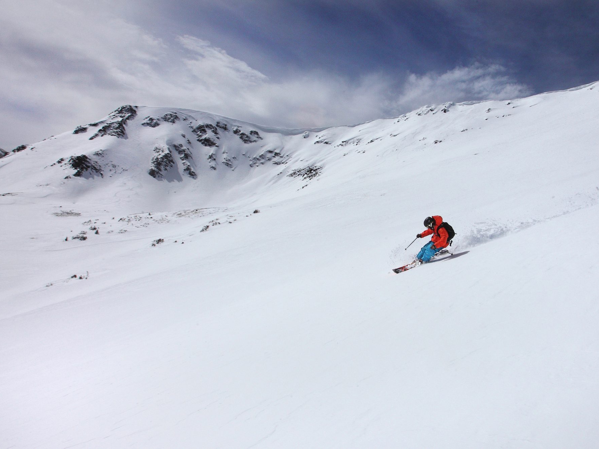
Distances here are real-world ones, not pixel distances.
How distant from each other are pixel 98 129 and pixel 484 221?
310 feet

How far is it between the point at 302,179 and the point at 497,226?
175 feet

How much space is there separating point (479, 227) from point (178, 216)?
33971 mm

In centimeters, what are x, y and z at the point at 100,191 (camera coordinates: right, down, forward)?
(-4070, -669, 5388)

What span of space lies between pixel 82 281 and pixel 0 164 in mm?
70367

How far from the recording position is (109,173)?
60.8 m

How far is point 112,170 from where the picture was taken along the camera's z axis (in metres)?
61.9

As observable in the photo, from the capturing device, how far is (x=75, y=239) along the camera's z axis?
22.3 meters

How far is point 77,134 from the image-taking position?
243 ft

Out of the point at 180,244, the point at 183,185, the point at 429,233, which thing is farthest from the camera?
the point at 183,185

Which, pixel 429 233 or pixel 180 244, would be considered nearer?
pixel 429 233

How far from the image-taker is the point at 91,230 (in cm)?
2566

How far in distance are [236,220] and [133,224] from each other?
13849 millimetres

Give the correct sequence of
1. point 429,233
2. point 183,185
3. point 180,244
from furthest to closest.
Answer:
point 183,185, point 180,244, point 429,233

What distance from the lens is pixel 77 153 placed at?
199ft

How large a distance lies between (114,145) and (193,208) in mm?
33613

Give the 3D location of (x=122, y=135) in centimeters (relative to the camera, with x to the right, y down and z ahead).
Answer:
(-5028, -2511, 7472)

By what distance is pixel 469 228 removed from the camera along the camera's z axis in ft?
31.6

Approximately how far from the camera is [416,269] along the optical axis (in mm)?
7501

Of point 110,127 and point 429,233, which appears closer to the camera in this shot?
point 429,233

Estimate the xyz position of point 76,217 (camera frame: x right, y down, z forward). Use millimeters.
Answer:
(-27301, -829, 32177)

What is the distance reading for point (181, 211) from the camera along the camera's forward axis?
38.7 meters
